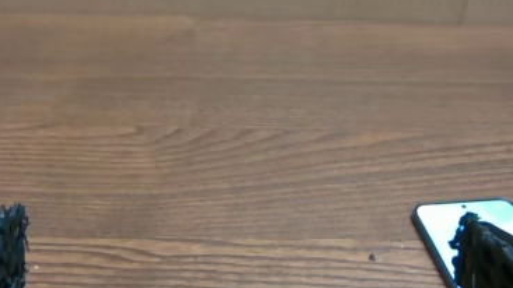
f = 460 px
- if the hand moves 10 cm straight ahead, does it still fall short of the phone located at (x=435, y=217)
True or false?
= True.
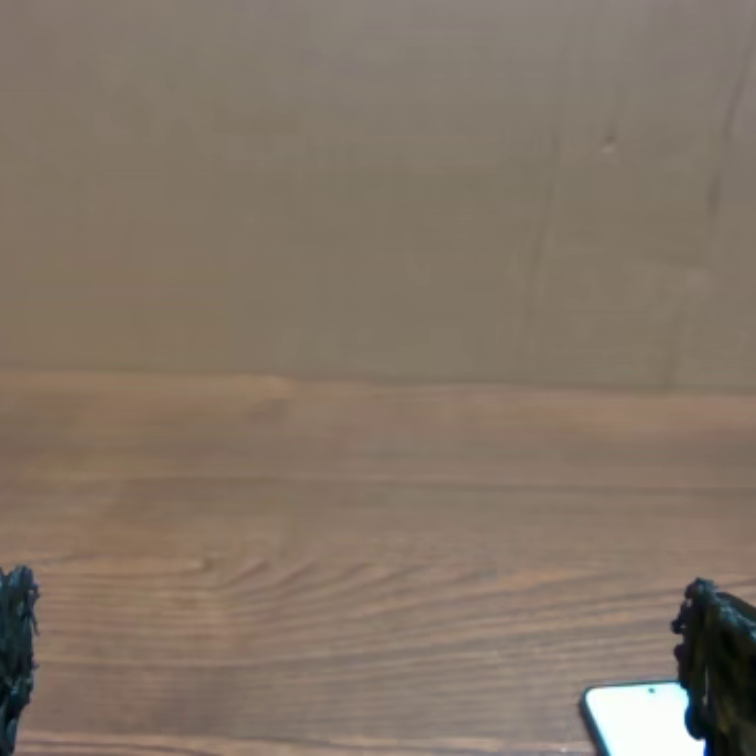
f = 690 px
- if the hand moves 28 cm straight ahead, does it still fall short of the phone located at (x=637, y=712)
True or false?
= False.
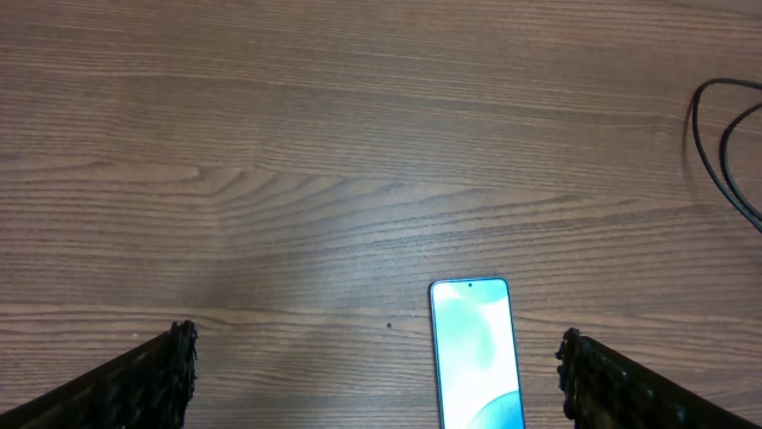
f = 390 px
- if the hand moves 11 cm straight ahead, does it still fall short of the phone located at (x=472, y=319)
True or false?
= True.
